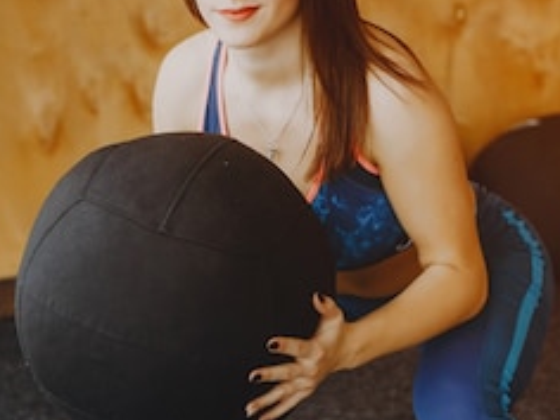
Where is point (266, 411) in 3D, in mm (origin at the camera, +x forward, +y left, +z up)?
(1744, 15, -234)

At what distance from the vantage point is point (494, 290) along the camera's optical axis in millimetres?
1963

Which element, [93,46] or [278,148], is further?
[93,46]

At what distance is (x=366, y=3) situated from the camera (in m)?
3.47

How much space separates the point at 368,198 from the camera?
1.93 metres

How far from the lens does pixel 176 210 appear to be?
1690mm

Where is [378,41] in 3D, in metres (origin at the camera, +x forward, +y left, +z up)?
(1.92, -0.12, 0.21)

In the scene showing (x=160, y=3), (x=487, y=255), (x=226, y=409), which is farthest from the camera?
(x=160, y=3)

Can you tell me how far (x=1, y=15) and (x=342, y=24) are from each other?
1.62m

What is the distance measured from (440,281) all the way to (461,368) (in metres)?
0.14

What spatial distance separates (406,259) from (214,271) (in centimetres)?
48

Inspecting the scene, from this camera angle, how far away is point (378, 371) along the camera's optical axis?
309 centimetres

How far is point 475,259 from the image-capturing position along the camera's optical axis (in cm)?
187

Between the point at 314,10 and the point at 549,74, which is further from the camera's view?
the point at 549,74

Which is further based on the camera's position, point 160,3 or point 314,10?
point 160,3

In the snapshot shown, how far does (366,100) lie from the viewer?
6.08 feet

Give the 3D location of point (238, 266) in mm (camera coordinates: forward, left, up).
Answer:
(1669, 46, -63)

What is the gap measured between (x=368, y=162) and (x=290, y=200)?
170 millimetres

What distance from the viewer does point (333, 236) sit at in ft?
6.47

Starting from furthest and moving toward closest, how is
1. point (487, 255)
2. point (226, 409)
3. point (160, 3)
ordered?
point (160, 3), point (487, 255), point (226, 409)

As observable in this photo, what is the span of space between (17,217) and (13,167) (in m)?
0.12

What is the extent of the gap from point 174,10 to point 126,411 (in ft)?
5.93

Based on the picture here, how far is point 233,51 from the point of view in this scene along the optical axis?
6.53 feet
